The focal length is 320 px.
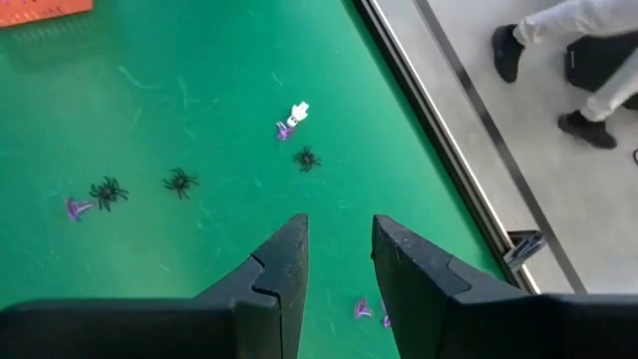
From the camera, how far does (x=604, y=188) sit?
177.1 cm

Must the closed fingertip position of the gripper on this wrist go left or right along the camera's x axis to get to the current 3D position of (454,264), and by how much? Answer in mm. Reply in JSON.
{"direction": "right", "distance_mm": 19}

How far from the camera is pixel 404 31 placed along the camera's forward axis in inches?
63.17

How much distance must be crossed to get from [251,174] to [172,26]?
200 millimetres

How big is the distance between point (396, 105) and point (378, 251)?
38.2 centimetres

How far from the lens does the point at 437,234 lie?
1.376 ft

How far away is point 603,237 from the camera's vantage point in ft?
5.533

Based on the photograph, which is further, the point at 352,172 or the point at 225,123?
the point at 352,172

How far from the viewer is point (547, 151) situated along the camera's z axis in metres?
1.711

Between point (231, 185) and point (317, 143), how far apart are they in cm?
11.6

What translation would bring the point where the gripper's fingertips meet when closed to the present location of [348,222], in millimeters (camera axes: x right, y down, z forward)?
(27, 34, 279)

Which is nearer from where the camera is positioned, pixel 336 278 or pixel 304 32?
pixel 336 278

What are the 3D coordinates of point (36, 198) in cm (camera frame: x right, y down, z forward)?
(-26.4, 1.9, 30.2)

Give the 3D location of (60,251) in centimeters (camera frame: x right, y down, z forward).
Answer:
(-23.8, 6.8, 29.8)

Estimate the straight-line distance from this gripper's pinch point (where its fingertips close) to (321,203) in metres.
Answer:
0.274

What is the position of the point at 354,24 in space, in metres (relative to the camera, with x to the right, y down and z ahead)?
(0.053, -0.220, 0.460)

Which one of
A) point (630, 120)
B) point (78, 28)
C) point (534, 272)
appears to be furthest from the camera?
point (630, 120)

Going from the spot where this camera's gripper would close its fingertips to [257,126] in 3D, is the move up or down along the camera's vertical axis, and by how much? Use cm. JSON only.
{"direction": "up", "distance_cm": 8.1}

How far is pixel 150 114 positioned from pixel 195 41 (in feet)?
0.349

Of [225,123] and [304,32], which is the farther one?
[304,32]

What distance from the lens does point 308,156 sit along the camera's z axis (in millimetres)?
391

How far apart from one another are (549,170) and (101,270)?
1985 mm

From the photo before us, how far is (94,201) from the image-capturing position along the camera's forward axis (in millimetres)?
315

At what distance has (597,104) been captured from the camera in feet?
5.665

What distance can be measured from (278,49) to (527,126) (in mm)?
1751

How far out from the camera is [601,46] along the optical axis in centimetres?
171.4

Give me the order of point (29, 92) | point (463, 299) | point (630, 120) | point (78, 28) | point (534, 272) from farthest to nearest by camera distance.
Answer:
point (630, 120) > point (534, 272) > point (78, 28) > point (29, 92) > point (463, 299)
